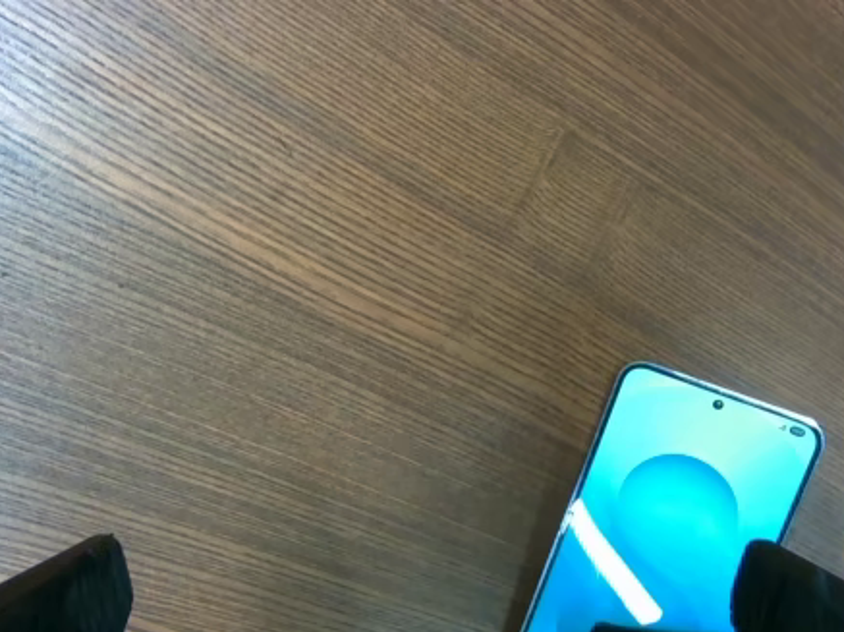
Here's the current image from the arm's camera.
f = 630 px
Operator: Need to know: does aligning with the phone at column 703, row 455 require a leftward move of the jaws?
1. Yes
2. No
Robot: 2.
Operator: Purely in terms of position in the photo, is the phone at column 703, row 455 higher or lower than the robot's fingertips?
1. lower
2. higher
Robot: 2.
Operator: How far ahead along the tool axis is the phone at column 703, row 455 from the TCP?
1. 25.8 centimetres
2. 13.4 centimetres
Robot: 2.
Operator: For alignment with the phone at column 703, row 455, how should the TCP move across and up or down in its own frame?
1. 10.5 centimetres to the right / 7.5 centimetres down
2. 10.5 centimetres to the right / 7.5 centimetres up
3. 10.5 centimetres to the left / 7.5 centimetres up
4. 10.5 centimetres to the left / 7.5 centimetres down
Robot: 1.
